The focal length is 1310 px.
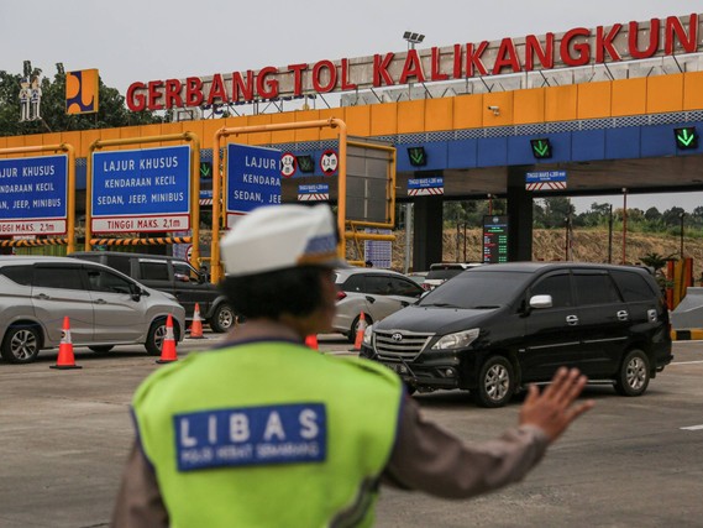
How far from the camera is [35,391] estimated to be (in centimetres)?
1544

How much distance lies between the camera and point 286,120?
48060 mm

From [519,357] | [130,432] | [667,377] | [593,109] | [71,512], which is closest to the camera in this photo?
[71,512]

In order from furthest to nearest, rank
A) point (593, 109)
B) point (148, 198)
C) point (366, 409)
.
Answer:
point (593, 109) > point (148, 198) > point (366, 409)

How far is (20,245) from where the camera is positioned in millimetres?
32622

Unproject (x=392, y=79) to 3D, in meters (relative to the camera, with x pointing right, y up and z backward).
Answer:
(1.48, 6.69, -47.77)

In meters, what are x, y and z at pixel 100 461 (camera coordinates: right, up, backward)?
(-1.92, -1.52, -10.10)

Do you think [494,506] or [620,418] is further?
[620,418]

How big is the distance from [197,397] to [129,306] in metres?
18.6

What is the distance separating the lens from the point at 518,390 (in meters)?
14.7

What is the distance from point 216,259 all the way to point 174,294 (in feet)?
11.5

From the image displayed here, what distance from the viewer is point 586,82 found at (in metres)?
41.5

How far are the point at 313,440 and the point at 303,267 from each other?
0.37 metres

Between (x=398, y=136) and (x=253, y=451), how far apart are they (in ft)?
139

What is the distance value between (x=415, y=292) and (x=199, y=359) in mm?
24100

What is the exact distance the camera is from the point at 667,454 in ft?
35.9

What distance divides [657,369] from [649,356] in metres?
0.35

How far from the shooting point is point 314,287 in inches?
107

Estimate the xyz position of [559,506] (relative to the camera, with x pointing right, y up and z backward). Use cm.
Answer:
(134, -156, -845)

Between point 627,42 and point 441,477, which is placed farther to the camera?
point 627,42

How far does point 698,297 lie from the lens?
1298 inches

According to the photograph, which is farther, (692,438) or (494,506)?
(692,438)

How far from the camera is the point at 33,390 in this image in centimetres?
1558
